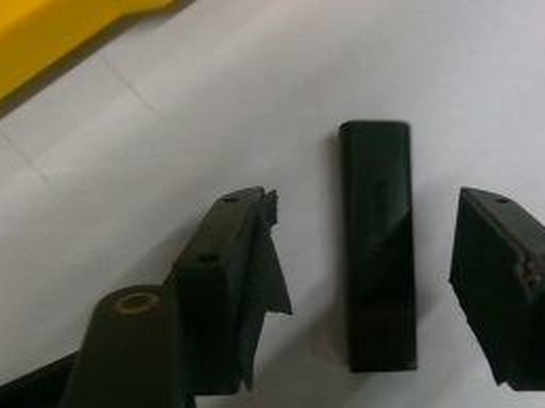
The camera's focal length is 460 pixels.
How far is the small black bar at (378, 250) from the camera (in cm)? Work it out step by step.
Real size ≈ 6.0 cm
Opposite edges: (374, 120), (383, 370)
Size in the image = √((383 − 374)² + (370 − 120)²) = 250 px
Distance from the camera = focal length × real size ÷ size in the image = 460 × 6.0 ÷ 250 = 11.0 cm
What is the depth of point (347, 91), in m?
0.124
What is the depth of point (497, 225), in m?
0.087
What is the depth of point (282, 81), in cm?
12.3
